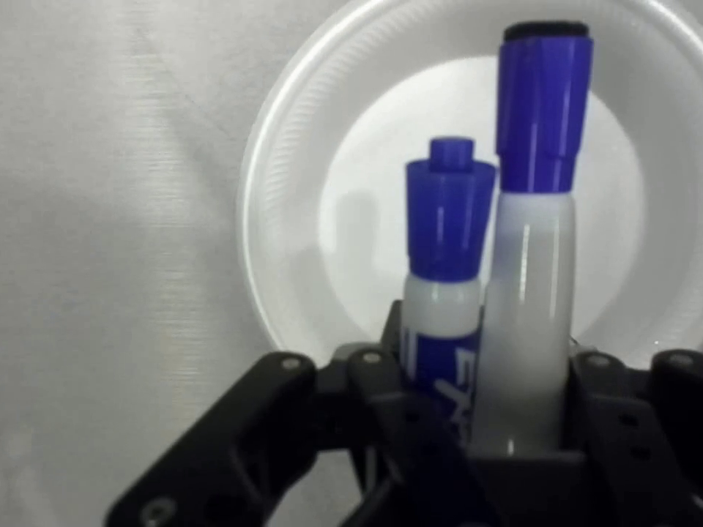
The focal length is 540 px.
[request] What's the range from the camera to point [629, 430] in mm? Roughly is fine.
[reply] 96 millimetres
[request] How distant is point [321, 196] from the white plate @ [698, 181] in mm? Roughly is fine.
[reply] 167 millimetres
[request] what depth is point [321, 196] at
In mm, please. Roughly is fine.
[reply] 259 millimetres
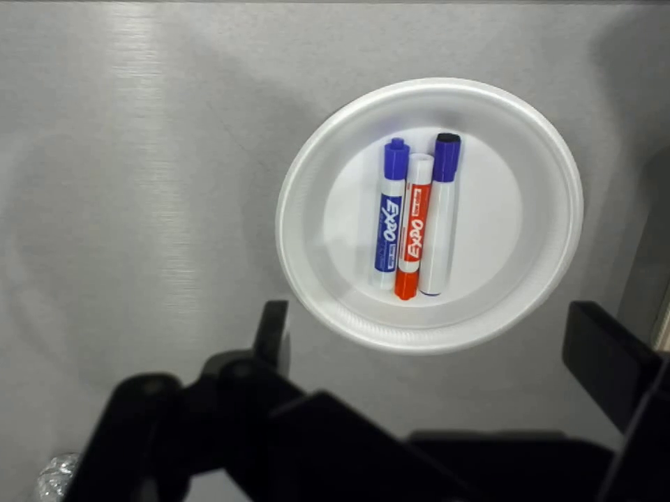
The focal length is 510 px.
[request] What's the range from the camera to point [160, 327] in mm? Roughly is fine.
[reply] 458 millimetres
[request] How distant is point [1, 90] from the white plate @ [490, 224] in mm? Roughly is fine.
[reply] 374 millimetres
[request] what depth is the white plate @ [490, 224] at
In mm, please. Roughly is fine.
[reply] 404 millimetres
